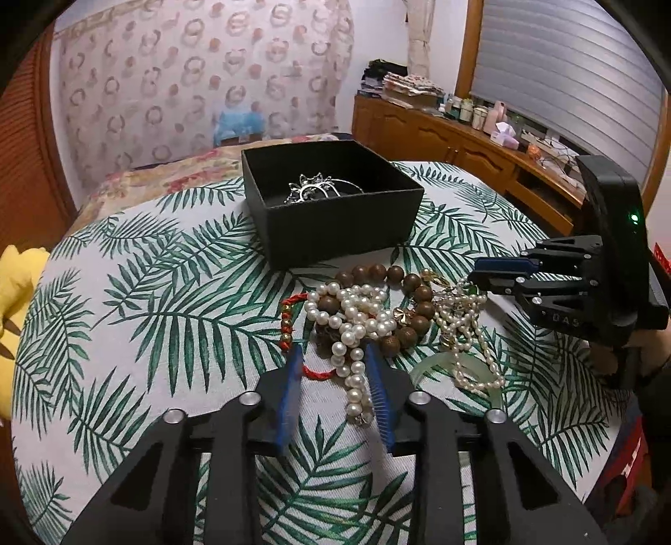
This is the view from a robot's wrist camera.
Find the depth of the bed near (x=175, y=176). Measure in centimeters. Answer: 93.9 cm
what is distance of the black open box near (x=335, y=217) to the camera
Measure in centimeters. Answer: 17.5 cm
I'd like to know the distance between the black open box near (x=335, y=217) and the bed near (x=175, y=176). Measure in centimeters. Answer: 114.8 cm
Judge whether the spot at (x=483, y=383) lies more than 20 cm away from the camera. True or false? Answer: False
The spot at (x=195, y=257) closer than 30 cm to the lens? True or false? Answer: True
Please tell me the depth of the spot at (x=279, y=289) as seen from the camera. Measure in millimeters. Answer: 182 mm
